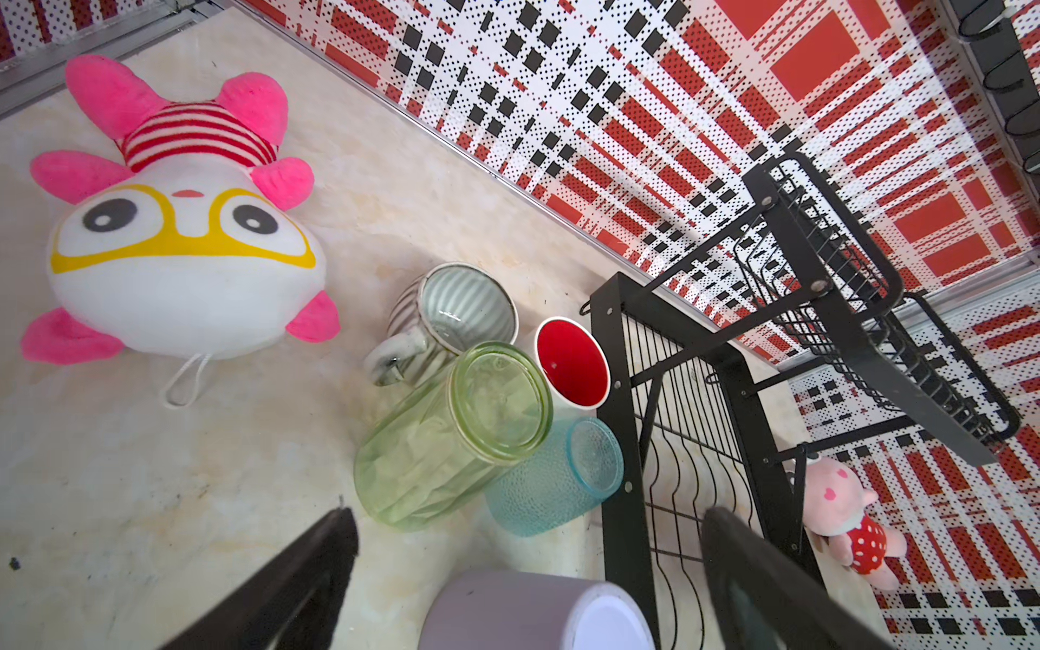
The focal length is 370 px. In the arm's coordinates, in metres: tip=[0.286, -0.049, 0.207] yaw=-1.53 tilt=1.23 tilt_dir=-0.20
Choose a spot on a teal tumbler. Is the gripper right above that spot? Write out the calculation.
Teal tumbler: at (572, 472)
Going straight down, the gripper lands at: (343, 593)
Offset right in the picture ≈ 0.108 m
Offset up in the picture ≈ 0.062 m
Picture right, in the arm's axes = (cos(yaw), sin(yaw)) = (cos(-1.53), sin(-1.53)) = (0.041, -0.999)
Picture up, in the arm's axes = (-sin(yaw), cos(yaw)) = (0.999, 0.041)
Move = offset right · picture right + offset up · picture up = 0.108 · (0.041, -0.999) + 0.062 · (0.999, 0.041) = (0.066, -0.105) m
New position = tip + move = (0.286, -0.049) + (0.066, -0.105) = (0.352, -0.154) m
Length of the move = √(0.066² + (-0.105)²) = 0.124 m
Lined up (within 0.02 m)? 0.124 ≥ 0.02, so no
